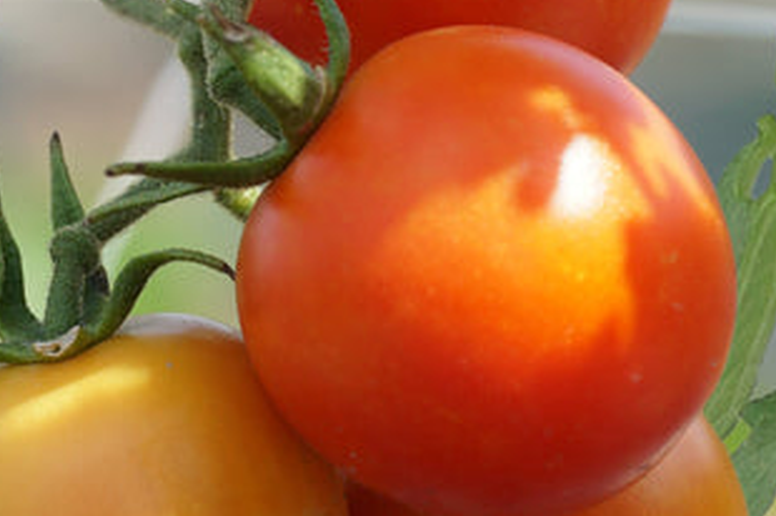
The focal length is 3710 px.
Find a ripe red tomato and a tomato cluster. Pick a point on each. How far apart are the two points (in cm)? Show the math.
Ripe red tomato: pixel (489, 276), depth ≈ 45.1 cm
Tomato cluster: pixel (394, 341), depth ≈ 44.8 cm
Gap across the image ≈ 1.4 cm
Depth gap = 45.1 - 44.8 = 0.3 cm
Distance = sqrt(gap across the image^2 + depth gap^2) = sqrt(1.4^2 + 0.3^2) = 1.4 cm
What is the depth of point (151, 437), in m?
0.46
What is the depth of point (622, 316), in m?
0.45
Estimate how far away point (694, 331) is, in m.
0.46
